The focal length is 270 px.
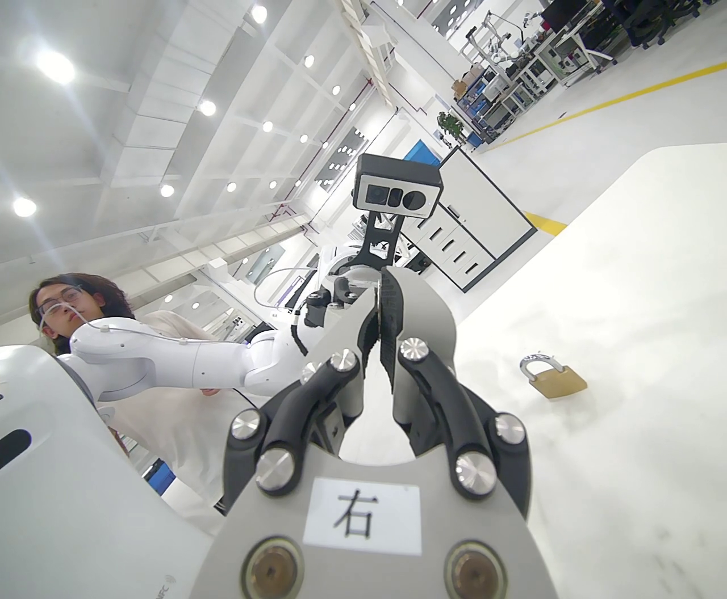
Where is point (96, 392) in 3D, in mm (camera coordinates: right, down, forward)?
(-447, 181, 411)

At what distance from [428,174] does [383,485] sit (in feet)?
0.662

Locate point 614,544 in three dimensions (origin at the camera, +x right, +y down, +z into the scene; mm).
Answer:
(169, 179, 160)

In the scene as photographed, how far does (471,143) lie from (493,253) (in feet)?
14.013

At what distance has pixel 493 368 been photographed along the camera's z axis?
384mm

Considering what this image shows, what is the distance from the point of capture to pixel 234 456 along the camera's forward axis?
0.206 ft

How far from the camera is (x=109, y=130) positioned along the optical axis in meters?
2.449

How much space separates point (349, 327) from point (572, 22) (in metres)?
4.823

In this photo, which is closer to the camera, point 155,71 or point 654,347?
point 654,347

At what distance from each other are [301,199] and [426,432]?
6.213m

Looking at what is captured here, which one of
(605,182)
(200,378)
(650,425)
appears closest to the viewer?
(650,425)

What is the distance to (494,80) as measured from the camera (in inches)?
173.63

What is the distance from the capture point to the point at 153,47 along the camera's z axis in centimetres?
222.4

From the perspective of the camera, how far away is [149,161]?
2.945 meters

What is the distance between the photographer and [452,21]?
4.772 meters

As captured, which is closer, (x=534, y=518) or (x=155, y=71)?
(x=534, y=518)

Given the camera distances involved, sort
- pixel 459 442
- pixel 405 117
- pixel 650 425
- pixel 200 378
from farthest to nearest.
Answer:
1. pixel 405 117
2. pixel 200 378
3. pixel 650 425
4. pixel 459 442

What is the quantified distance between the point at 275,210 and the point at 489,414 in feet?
20.911

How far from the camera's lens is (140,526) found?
28.8 cm

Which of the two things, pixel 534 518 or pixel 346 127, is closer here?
pixel 534 518

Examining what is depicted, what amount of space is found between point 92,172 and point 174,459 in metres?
3.312

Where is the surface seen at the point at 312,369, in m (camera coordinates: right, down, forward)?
(-0.017, 0.027, 0.085)

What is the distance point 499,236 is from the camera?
2080 millimetres
